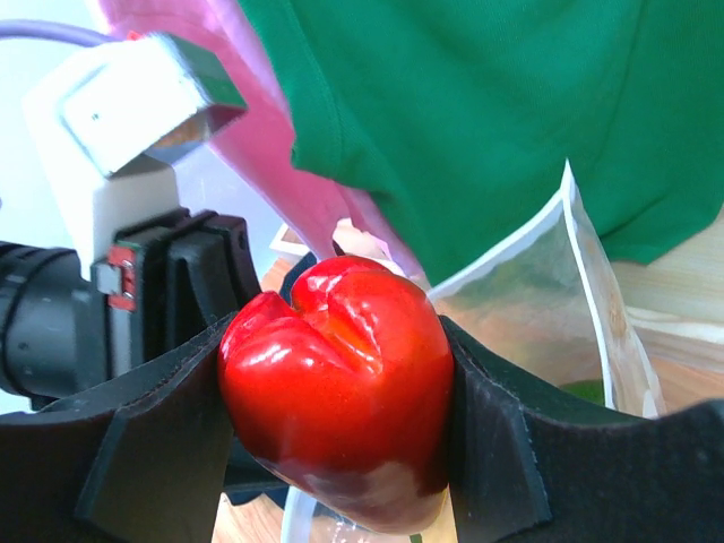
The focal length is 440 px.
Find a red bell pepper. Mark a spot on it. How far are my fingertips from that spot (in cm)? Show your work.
Where the fingertips would meet: pixel (339, 326), depth ≈ 14.9 cm
Red bell pepper: pixel (335, 381), depth ≈ 9.3 cm
Ahead = object depth - fingertip depth = 9.3 - 14.9 = -5.6 cm
Right of the fingertips ≈ 0.2 cm
Down from the fingertips ≈ 0.4 cm
Straight-line distance = sqrt(ahead^2 + right^2 + down^2) = sqrt((-5.6)^2 + 0.2^2 + 0.4^2) = 5.6 cm
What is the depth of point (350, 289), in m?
0.105
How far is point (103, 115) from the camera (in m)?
0.125
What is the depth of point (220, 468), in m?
0.116
